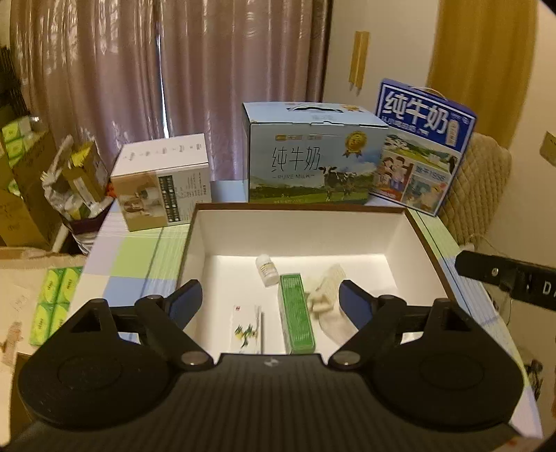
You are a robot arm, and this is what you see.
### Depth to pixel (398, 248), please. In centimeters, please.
42.2 cm

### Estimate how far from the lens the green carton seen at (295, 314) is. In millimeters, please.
316 mm

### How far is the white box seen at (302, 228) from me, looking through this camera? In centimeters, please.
41.4 cm

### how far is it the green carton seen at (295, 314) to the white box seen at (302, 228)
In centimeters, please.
14.7 cm

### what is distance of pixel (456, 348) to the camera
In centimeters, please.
5.3 cm

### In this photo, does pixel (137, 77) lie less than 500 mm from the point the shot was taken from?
no

